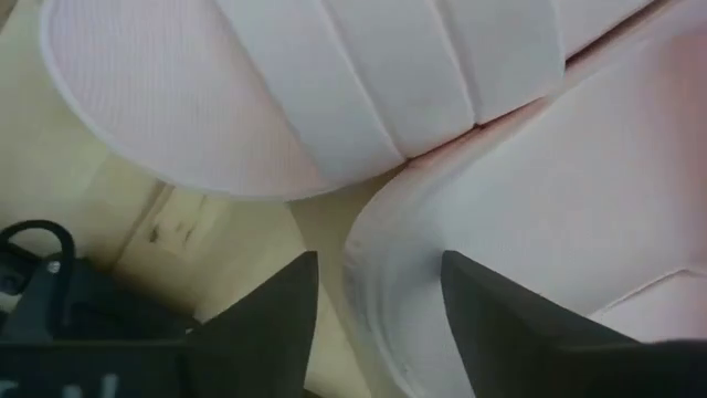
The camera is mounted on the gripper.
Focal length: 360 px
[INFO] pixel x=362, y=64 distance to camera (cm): 8.9
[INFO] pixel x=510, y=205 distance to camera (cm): 11.6
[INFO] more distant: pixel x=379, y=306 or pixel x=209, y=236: pixel x=209, y=236
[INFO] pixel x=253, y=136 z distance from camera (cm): 11.1
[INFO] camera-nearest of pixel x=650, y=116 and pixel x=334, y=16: pixel x=334, y=16
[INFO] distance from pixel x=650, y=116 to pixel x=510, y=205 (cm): 5.2
